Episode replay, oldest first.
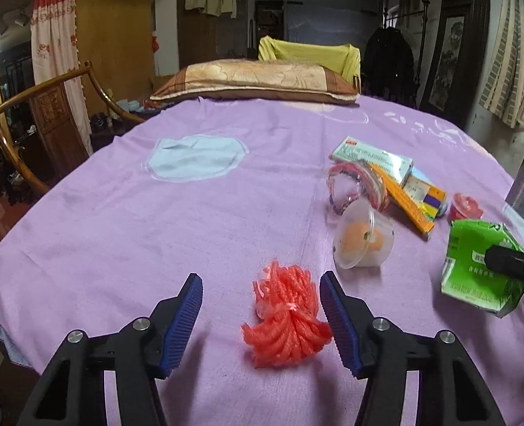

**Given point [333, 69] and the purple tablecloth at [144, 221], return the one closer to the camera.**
the purple tablecloth at [144, 221]

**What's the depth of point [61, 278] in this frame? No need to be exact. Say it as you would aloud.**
six inches

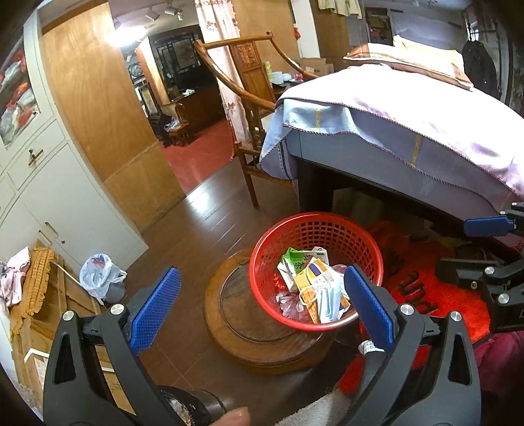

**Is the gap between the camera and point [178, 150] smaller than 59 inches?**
no

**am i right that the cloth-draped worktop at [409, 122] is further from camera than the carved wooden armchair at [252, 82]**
no

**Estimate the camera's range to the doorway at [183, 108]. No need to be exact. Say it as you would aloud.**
one hundred nine inches

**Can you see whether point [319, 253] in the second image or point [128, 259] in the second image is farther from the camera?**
point [128, 259] in the second image

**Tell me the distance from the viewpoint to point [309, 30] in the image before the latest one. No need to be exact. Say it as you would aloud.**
one hundred forty-seven inches

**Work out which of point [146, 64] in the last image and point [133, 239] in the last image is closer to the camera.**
point [133, 239] in the last image

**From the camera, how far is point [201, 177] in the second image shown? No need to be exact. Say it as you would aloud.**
seventy-four inches

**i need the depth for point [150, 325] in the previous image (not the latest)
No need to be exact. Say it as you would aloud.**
three inches

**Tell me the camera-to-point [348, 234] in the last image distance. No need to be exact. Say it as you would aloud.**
fourteen inches

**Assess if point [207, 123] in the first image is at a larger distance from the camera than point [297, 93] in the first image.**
no

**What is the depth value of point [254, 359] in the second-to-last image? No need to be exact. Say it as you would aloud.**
five inches

